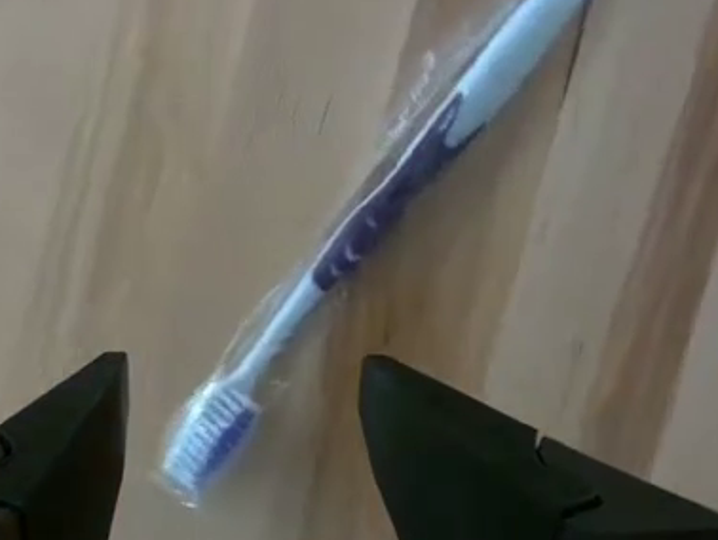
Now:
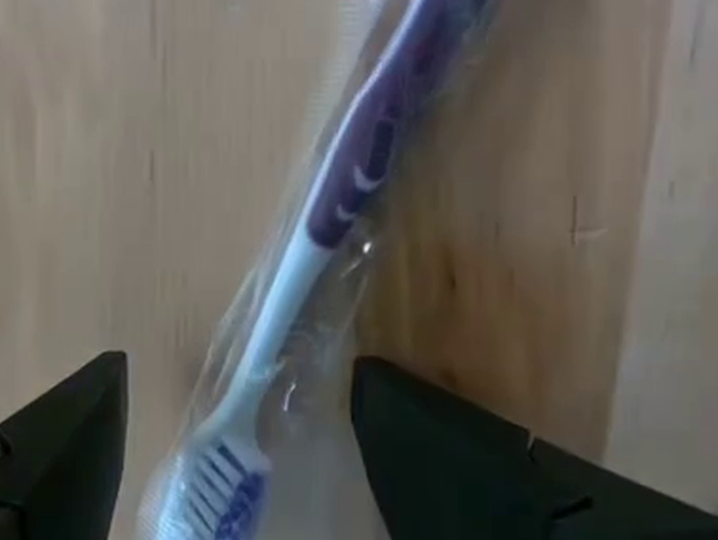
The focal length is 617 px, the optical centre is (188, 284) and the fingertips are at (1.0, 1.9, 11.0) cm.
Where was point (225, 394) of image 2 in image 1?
[240, 364]
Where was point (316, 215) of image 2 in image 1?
[318, 269]
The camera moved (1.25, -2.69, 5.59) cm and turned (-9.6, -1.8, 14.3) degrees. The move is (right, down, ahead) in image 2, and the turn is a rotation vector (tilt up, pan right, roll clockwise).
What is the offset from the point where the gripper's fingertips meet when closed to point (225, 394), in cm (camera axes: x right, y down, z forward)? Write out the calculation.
Same point in image 1: (240, 364)
Lens distortion: small
Corrected for the turn = (240, 364) rotated by (9.6, 1.8, -14.3) degrees = (264, 244)
Parallax in y = 244 - 394 = -150 px
Pixels from centre = 244 - 284 = -40 px
Depth = (focal length · move down - pixels from centre · move ahead) / parallax = (617 · (-2.69) - (-40) · 5.59) / (-150) = (-1659.73 - (-223.6)) / (-150) = -1436.13 / (-150) = 9.6 cm
Right of the camera = (x - centre x) · depth / focal length = (225 - 188) · 9.6 / 617 = 0.6 cm
Down from the camera = (y - centre y) · depth / focal length = (394 - 284) · 9.6 / 617 = 1.7 cm
From the fingertips = (right, down, depth) - fingertips = (0.6, 1.7, 9.6) - (1.0, 1.9, 11.0) = (-0.4, -0.2, -1.4) cm
Between the fingers? yes
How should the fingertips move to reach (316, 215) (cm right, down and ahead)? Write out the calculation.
Same point in image 1: (318, 269)
Lens distortion: small
Corrected for the turn = (318, 269) rotated by (9.6, 1.8, -14.3) degrees = (320, 129)
Parallax in y = 129 - 215 = -86 px
Pixels from centre = 129 - 284 = -155 px
Depth = (focal length · move down - pixels from centre · move ahead) / parallax = (617 · (-2.69) - (-155) · 5.59) / (-86) = (-1659.73 - (-866.45)) / (-86) = -793.28 / (-86) = 9.2 cm
Right of the camera = (x - centre x) · depth / focal length = (316 - 188) · 9.2 / 617 = 1.9 cm
Down from the camera = (y - centre y) · depth / focal length = (215 - 284) · 9.2 / 617 = -1.0 cm
From the fingertips = (right, down, depth) - fingertips = (1.9, -1.0, 9.2) - (1.0, 1.9, 11.0) = (0.9, -2.9, -1.8) cm
Between the fingers? no
